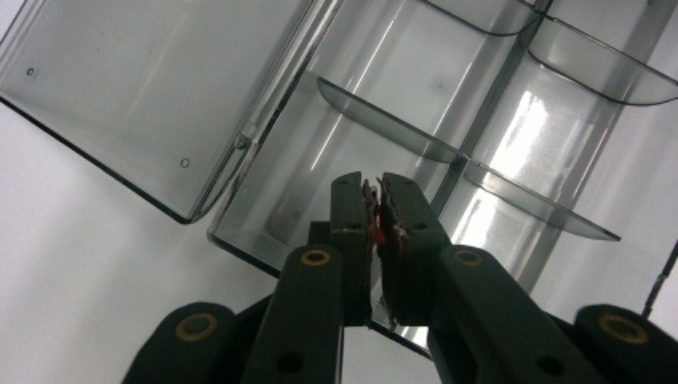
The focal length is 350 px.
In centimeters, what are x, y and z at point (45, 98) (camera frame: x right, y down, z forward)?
(-12.5, -4.0, 14.6)

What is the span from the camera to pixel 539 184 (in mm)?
144

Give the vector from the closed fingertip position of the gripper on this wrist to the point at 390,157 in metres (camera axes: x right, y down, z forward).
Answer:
(0.012, -0.022, 0.031)

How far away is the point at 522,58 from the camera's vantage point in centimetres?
14.4

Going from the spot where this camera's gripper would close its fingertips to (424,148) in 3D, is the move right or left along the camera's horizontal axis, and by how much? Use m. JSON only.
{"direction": "right", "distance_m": 0.023}

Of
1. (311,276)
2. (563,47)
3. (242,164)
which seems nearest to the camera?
(311,276)

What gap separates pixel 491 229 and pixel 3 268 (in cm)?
20.3

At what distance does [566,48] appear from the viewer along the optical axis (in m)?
0.132

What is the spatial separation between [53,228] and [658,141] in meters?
0.259

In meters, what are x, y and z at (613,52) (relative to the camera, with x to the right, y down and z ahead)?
(0.097, -0.050, 0.121)

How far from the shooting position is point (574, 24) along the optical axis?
14.7cm

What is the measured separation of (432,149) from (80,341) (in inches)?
6.37

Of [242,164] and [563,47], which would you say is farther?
[563,47]

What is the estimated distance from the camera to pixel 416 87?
14.5 centimetres

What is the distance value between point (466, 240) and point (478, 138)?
0.043 metres

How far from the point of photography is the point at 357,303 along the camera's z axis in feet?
0.260

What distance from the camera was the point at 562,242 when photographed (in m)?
0.144

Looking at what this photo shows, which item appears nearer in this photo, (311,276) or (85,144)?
(311,276)

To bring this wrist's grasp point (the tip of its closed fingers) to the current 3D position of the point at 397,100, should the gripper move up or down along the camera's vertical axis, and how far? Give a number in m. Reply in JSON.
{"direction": "up", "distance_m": 0.046}

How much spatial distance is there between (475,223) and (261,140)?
94 millimetres

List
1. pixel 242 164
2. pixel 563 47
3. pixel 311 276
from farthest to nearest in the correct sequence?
pixel 563 47
pixel 242 164
pixel 311 276

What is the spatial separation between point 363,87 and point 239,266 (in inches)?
3.57

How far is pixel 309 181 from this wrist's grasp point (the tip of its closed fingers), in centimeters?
3.9

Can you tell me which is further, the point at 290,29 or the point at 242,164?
the point at 290,29

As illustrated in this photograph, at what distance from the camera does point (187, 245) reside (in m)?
0.144

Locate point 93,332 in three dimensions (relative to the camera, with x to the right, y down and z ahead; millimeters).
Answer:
(-102, 58, 142)

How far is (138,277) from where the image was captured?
0.143 metres
